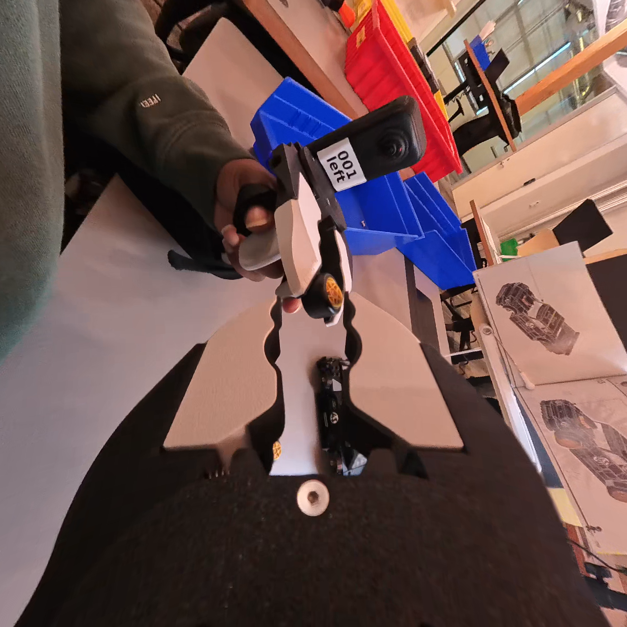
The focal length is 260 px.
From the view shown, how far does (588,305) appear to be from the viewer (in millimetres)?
351

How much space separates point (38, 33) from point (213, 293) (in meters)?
0.20

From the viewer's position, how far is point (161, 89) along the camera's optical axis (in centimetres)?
21.4

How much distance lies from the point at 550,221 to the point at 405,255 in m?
5.26

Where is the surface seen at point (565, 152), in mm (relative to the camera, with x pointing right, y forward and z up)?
(3899, 4076, 2502)

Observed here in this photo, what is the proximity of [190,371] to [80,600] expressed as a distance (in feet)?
0.17

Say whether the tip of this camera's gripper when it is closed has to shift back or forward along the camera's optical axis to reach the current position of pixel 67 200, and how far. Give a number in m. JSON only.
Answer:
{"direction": "forward", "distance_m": 0.086}

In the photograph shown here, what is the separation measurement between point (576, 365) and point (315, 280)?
41.7 cm

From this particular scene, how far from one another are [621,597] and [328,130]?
0.87 m

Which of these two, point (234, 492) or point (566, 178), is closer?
point (234, 492)

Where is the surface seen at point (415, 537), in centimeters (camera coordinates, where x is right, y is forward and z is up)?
(1.7, 4.5, -3.8)

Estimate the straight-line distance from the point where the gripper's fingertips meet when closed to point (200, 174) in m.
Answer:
0.16

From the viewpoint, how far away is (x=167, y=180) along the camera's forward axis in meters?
0.23

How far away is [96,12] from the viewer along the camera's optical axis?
201 mm

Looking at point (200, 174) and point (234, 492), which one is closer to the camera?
point (234, 492)

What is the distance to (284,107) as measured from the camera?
1.208 ft

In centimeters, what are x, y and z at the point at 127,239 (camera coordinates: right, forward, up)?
(-17.1, 24.2, 6.8)

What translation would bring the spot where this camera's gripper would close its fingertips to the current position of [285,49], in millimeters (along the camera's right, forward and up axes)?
(-52, 357, 494)

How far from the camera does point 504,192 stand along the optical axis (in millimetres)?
4575

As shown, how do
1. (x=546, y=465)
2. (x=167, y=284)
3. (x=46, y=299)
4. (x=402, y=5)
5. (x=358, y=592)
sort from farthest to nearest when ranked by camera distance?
(x=402, y=5) → (x=546, y=465) → (x=167, y=284) → (x=46, y=299) → (x=358, y=592)

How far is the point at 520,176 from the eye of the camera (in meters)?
4.44

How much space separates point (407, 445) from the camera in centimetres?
6.2

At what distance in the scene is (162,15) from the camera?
2.217 feet

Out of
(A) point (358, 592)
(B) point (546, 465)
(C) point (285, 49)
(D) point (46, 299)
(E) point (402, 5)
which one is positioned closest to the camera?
(A) point (358, 592)

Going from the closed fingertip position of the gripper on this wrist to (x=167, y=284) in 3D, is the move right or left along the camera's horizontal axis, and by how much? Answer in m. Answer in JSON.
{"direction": "left", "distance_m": 0.141}

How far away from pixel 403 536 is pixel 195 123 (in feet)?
0.93

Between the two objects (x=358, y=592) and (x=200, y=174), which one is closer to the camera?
(x=358, y=592)
